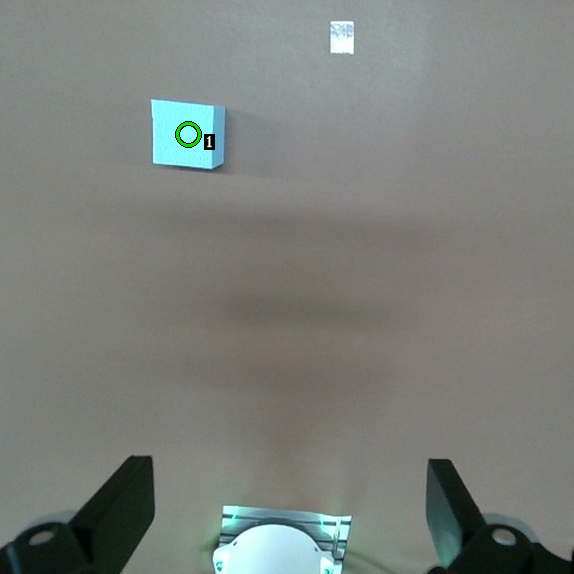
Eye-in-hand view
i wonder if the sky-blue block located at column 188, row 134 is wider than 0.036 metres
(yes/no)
Yes

